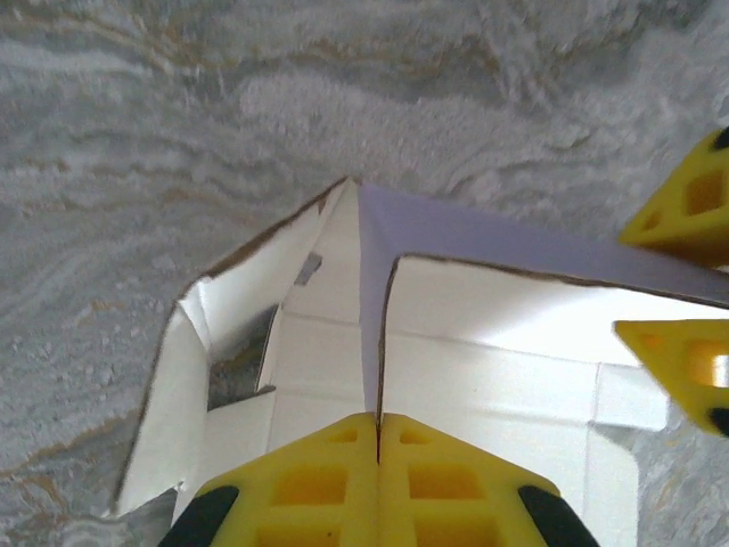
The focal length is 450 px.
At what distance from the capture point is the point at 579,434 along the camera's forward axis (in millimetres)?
265

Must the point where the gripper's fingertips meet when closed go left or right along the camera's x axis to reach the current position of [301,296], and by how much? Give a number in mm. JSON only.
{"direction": "left", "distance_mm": 36}

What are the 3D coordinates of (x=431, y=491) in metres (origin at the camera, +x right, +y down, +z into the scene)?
(0.010, 0.035, 0.071)

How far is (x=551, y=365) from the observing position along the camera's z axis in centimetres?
26.6

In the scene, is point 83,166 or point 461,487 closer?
point 461,487

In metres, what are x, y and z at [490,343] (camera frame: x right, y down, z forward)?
(0.069, 0.040, 0.256)

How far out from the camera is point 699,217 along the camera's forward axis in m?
0.11

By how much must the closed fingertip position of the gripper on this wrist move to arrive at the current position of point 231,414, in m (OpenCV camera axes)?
(-0.067, 0.031, 0.118)

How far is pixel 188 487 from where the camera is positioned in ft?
0.65

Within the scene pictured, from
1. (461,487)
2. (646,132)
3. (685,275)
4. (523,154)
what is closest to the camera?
(461,487)

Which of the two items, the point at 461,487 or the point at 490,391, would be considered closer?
the point at 461,487

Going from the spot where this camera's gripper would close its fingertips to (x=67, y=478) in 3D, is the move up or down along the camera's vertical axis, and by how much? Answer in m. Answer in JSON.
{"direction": "down", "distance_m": 0.053}

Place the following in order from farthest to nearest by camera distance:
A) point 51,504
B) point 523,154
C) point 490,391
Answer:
1. point 523,154
2. point 490,391
3. point 51,504

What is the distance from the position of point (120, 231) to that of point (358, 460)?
0.623ft

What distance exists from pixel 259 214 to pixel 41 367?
119mm

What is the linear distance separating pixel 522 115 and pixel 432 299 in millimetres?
145

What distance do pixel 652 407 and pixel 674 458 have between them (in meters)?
0.04

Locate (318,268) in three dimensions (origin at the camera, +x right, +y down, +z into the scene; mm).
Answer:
(-27, -3, 231)

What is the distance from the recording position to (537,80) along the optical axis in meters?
0.29

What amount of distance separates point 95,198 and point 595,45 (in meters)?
0.33

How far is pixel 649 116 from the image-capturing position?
32.0 centimetres

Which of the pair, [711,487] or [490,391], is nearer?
[490,391]

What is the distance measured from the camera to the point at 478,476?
6.6 cm

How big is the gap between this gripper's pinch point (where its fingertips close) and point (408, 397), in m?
0.15

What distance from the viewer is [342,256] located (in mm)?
235

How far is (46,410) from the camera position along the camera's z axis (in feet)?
0.63

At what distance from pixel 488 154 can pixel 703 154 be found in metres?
0.17
